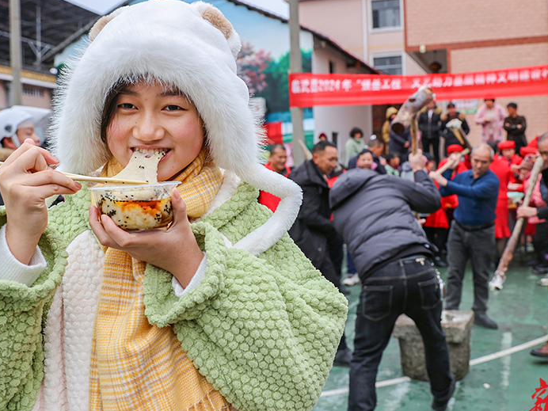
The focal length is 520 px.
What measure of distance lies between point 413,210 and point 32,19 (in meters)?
17.8

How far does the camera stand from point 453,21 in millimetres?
12109

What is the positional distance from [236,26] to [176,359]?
16203 millimetres

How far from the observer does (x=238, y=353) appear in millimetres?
1057

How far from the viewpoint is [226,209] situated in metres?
1.23

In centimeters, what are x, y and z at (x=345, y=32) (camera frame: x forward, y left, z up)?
(2384, -326, 784)

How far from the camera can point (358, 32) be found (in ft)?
77.3

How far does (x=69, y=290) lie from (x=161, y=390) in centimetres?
30

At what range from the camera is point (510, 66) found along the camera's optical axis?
11744mm

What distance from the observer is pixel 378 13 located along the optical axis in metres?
23.6

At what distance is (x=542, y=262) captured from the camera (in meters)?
7.62

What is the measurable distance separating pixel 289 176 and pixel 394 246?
207cm

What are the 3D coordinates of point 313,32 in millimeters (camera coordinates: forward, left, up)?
(15659, -1193, 5168)

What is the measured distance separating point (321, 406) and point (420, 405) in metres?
0.69

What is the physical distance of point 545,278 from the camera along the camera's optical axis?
6937 mm

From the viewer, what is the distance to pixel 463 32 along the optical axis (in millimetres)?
12017

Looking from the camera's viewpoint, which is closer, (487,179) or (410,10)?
(487,179)

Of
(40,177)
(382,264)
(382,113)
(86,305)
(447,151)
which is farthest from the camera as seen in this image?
(382,113)

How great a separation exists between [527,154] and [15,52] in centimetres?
764

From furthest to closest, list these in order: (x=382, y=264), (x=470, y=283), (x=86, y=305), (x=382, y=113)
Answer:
(x=382, y=113) > (x=470, y=283) > (x=382, y=264) > (x=86, y=305)

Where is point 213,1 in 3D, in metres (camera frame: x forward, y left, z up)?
(16.86, 1.93, 6.53)

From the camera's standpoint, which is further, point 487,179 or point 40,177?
point 487,179
